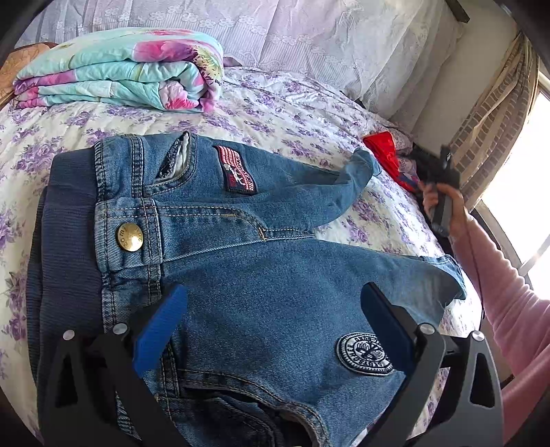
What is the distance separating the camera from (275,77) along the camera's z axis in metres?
0.565

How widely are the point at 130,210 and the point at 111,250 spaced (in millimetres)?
27

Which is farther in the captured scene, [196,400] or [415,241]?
[415,241]

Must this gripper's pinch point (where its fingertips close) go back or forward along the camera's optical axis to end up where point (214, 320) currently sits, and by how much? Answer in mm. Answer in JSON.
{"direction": "back", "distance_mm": 27}

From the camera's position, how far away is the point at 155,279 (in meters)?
0.104

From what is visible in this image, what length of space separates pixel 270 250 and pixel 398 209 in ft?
1.411

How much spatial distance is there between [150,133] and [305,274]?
230mm

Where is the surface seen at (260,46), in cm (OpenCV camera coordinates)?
(-4.3, -60.1, 51.8)

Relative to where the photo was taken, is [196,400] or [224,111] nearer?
[196,400]

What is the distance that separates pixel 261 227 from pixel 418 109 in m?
1.215

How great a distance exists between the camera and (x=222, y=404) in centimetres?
7.0

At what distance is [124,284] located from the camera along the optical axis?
0.298ft

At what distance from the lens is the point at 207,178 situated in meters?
0.168

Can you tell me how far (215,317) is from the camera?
105mm

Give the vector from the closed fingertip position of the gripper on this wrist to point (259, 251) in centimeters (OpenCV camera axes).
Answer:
(-1.0, -1.6, 2.0)

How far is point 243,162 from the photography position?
0.707 ft

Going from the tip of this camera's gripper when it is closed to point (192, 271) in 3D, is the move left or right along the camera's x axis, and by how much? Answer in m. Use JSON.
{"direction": "left", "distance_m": 0.048}

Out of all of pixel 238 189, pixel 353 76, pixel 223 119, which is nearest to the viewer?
pixel 238 189

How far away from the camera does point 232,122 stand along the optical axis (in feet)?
1.106

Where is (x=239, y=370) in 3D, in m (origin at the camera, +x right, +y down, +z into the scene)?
(-0.017, 0.071, 0.086)

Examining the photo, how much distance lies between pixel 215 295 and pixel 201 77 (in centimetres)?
30.8

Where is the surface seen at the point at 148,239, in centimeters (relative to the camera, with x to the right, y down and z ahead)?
(-7.1, 0.8, 10.5)

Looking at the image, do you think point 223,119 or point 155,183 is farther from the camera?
point 223,119

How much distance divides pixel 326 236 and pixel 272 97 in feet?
1.674

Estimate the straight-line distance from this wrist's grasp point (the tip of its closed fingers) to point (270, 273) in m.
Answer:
0.013

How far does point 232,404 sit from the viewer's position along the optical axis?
7.2cm

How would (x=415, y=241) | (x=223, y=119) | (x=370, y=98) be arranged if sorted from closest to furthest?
(x=223, y=119)
(x=415, y=241)
(x=370, y=98)
